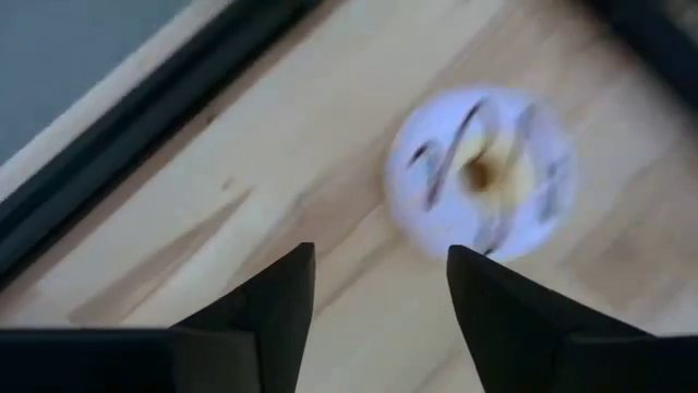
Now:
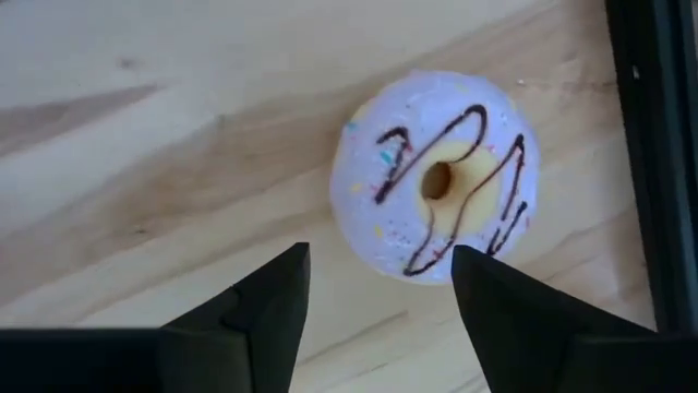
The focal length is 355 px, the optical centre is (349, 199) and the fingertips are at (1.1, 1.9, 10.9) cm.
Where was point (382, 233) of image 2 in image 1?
[441, 232]
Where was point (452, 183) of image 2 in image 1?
[487, 176]
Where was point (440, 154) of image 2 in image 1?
[463, 155]
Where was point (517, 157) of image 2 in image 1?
[531, 129]
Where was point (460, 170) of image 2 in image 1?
[488, 161]
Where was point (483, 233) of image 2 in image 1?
[530, 201]
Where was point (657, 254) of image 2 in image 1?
out of view
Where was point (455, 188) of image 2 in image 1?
[491, 178]
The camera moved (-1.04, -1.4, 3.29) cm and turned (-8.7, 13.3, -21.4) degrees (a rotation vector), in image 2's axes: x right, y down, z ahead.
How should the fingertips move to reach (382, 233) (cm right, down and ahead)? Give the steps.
In image 1: (441, 232)
Lens distortion: small
Corrected for the turn = (441, 232) rotated by (8.7, -13.3, 21.4) degrees = (350, 194)
Shift in y = 194 - 233 = -39 px
Pixels from centre = 194 - 199 = -5 px
Depth = (focal length * move down - pixels from centre * move ahead) / shift = (355 * (-1.4) - (-5) * 3.29) / (-39) = (-497 - (-16.45)) / (-39) = -480.55 / (-39) = 12.3 cm
Right of the camera = (x - centre x) * depth / focal length = (382 - 349) * 12.3 / 355 = 1.1 cm
Down from the camera = (y - centre y) * depth / focal length = (233 - 199) * 12.3 / 355 = 1.2 cm
From the fingertips = (right, down, depth) - fingertips = (1.1, 1.2, 12.3) - (1.1, 1.9, 10.9) = (0.0, -0.7, 1.4) cm
Between the fingers? no
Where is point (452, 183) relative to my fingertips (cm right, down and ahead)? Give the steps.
In image 1: (487, 176)
Lens distortion: small
Corrected for the turn = (487, 176) rotated by (8.7, -13.3, 21.4) degrees = (410, 160)
Shift in x = 410 - 452 = -42 px
Pixels from centre = 410 - 349 = 61 px
Depth = (focal length * move right - pixels from centre * move ahead) / shift = (355 * (-1.04) - 61 * 3.29) / (-42) = (-369.2 - 200.69) / (-42) = -569.89 / (-42) = 13.6 cm
Right of the camera = (x - centre x) * depth / focal length = (452 - 349) * 13.6 / 355 = 3.9 cm
Down from the camera = (y - centre y) * depth / focal length = (183 - 199) * 13.6 / 355 = -0.6 cm
From the fingertips = (right, down, depth) - fingertips = (3.9, -0.6, 13.6) - (1.1, 1.9, 10.9) = (2.8, -2.5, 2.7) cm
Between the fingers? no
